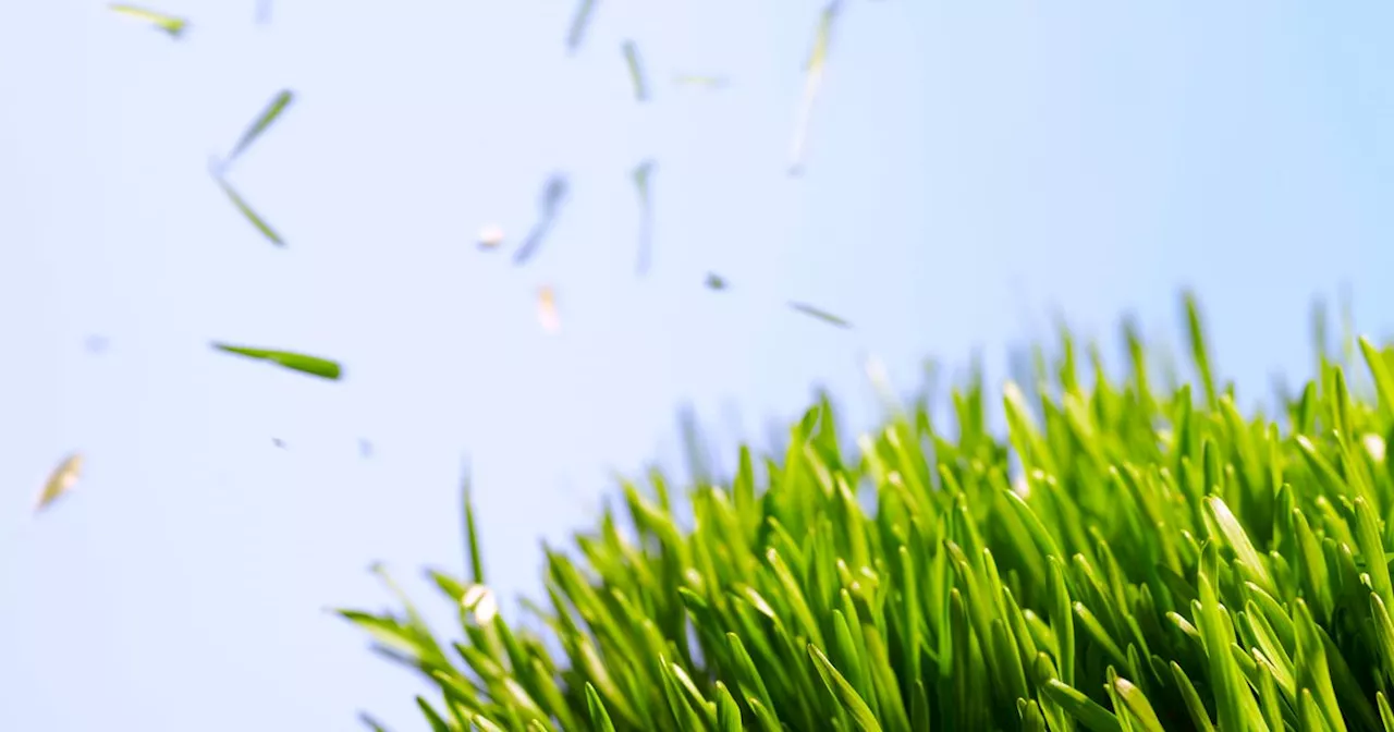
[request] What is the distance between the camera and the flying grass clipping at (289, 360)?
[reply] 32 cm
[request] Need depth of the spot at (1256, 486) from the camera.
[reply] 29 cm
[request] If I'm looking through this camera, how far away is the spot at (930, 629)?
[reply] 27 cm
[request] What is the distance between the camera and the spot at (969, 624)?
[reply] 26 cm
[request] Tell me the distance between the camera and the spot at (791, 589).
[reply] 27 cm
